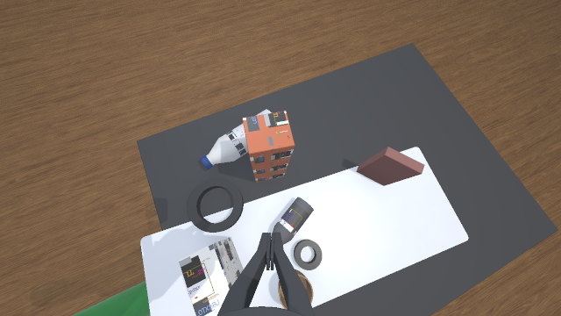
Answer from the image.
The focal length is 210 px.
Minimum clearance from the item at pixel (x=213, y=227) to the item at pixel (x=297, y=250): 13.3 centimetres
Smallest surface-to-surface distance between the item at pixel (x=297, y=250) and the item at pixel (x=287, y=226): 1.7 centimetres
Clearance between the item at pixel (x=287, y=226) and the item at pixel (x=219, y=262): 6.3 centimetres
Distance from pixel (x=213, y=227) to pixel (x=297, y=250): 17.6 centimetres
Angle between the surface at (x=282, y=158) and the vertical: 0°
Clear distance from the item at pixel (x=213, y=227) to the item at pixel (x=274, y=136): 4.1 centimetres
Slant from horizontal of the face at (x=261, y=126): 0°
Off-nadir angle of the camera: 18°
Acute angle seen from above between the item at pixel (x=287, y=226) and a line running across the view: 50°
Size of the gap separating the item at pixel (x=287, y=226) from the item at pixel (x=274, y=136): 5.6 centimetres
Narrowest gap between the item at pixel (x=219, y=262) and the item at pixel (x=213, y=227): 1.7 centimetres
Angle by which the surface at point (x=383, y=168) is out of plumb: 0°
